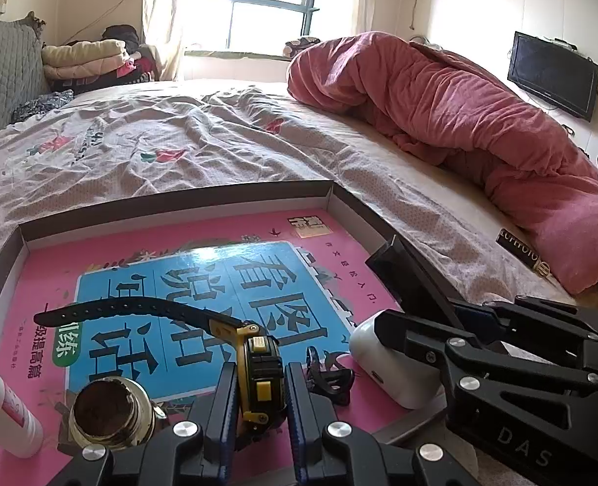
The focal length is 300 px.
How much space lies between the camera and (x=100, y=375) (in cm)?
11.9

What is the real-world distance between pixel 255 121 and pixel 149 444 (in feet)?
2.060

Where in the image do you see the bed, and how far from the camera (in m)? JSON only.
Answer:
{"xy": [177, 147], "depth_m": 0.420}

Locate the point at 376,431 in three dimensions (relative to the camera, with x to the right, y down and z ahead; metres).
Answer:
(0.040, 0.088, 0.121)

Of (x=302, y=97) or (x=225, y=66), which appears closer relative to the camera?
(x=302, y=97)

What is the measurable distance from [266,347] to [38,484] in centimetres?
12.7

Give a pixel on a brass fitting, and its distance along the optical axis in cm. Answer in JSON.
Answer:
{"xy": [112, 417], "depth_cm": 7.8}

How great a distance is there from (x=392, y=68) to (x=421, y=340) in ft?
2.600

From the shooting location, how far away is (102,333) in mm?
140

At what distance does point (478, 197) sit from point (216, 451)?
652 mm

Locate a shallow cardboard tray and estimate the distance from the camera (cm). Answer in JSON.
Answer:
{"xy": [179, 197], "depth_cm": 24.0}

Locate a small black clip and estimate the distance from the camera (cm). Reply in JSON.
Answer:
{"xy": [331, 377], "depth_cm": 13.0}

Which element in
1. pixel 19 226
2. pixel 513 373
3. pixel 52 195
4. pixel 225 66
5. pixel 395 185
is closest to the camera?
pixel 513 373

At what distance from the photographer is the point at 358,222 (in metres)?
0.266

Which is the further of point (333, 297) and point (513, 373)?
point (333, 297)

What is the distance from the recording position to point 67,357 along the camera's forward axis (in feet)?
0.398

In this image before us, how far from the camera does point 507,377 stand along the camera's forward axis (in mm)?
78

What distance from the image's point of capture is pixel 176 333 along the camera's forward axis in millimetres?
151

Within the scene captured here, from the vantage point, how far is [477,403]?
6.7 centimetres

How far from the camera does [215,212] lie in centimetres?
25.8

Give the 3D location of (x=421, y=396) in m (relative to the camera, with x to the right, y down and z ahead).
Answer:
(0.063, 0.072, 0.126)

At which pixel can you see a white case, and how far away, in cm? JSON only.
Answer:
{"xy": [389, 364], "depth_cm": 13.7}
